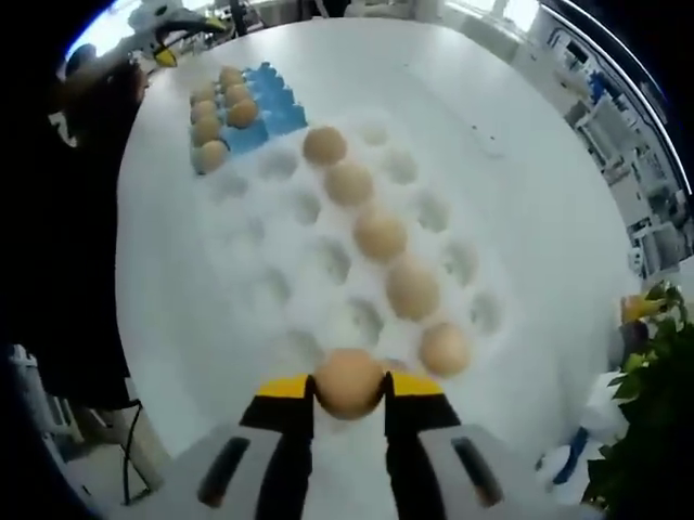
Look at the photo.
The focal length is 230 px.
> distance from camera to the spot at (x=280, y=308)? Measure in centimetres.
16.3 centimetres.
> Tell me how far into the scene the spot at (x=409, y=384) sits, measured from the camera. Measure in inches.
3.5 inches.
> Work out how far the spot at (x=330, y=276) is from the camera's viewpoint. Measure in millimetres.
170 millimetres.
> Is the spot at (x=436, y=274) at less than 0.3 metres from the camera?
Yes.
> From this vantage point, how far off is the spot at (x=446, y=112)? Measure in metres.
0.271 metres.
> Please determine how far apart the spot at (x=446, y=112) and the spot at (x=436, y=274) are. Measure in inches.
10.9 inches.
